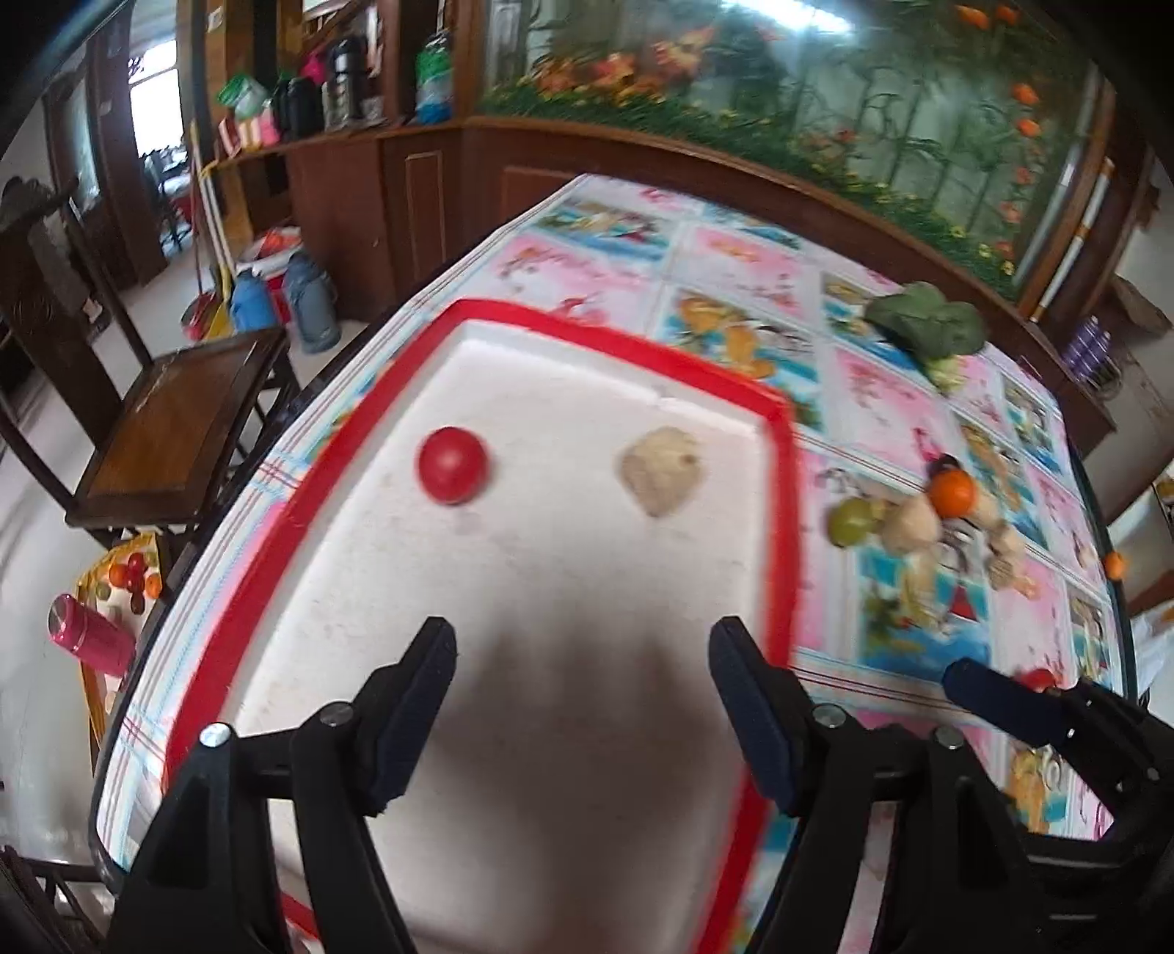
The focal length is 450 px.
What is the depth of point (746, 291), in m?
0.347
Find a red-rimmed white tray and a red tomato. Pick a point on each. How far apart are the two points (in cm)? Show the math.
Red-rimmed white tray: at (580, 803), depth ≈ 13.3 cm
Red tomato: at (454, 459), depth ≈ 17.6 cm
Offset in the image plane ≈ 13.3 cm
Depth offset = 17.6 − 13.3 = 4.3 cm
Straight-line distance = √(offset in the image plane² + depth offset²) = √(13.3² + 4.3²) = 14.0 cm
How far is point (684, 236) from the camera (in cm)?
39.1
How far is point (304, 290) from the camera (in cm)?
110.6
